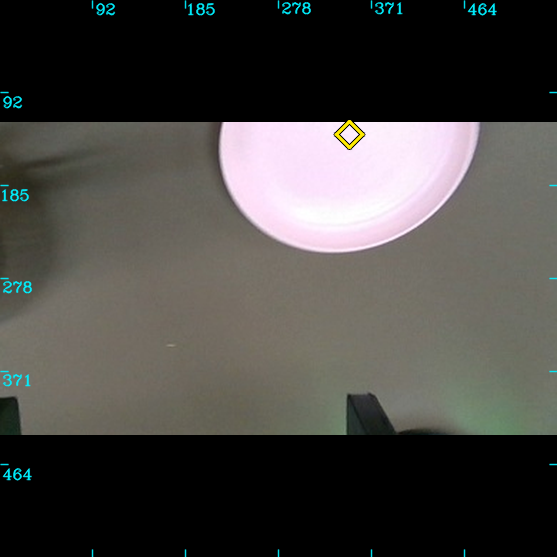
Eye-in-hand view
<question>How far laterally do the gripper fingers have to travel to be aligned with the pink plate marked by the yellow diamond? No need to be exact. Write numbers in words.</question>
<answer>Right by one hundred sixteen millimetres</answer>
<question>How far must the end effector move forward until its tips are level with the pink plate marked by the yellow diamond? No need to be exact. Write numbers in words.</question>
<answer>Two hundred eighty-six millimetres</answer>
